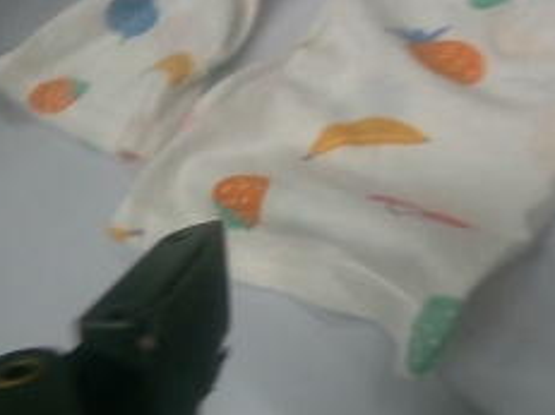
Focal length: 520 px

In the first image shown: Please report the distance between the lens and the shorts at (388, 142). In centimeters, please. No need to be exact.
19
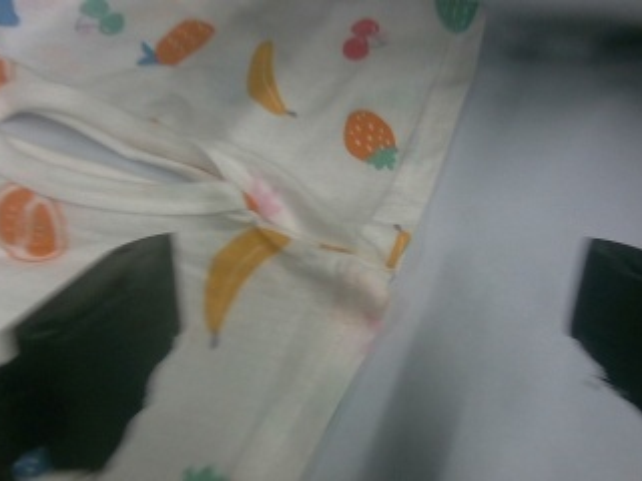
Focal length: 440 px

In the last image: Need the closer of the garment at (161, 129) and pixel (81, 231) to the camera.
pixel (81, 231)
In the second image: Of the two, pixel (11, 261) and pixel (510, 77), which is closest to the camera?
pixel (11, 261)
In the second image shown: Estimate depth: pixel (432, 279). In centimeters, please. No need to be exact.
15
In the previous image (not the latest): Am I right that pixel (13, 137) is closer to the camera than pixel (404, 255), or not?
no
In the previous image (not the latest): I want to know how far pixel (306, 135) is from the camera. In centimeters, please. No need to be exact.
21
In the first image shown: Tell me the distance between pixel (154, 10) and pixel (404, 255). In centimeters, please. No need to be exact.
23
